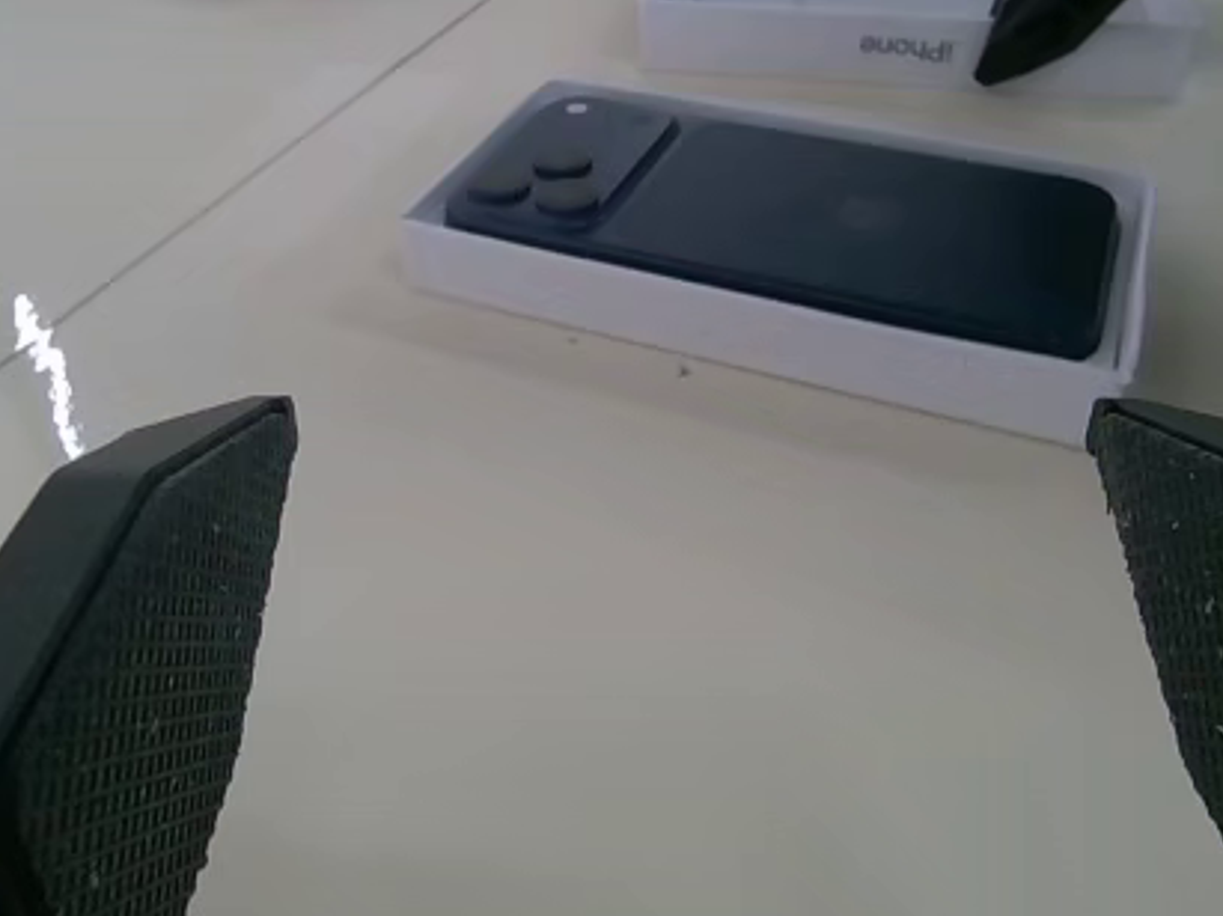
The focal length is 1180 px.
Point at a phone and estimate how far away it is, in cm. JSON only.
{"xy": [787, 194], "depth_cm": 29.8}
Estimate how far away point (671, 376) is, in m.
0.276
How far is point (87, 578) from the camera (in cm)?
6.7
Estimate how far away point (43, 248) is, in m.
0.334
